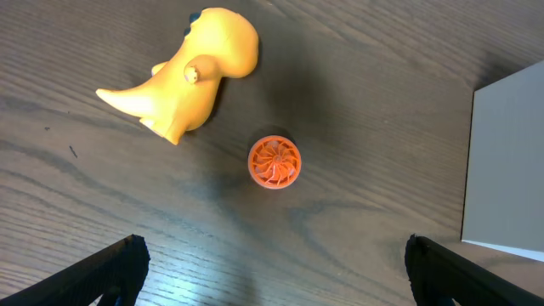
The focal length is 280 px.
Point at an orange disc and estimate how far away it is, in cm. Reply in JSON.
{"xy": [274, 161], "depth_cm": 25.9}
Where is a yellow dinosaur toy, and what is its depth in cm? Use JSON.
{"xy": [171, 101], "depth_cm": 22.4}
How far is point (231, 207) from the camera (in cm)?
27.4
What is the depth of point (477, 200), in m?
0.294
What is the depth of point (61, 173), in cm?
25.6
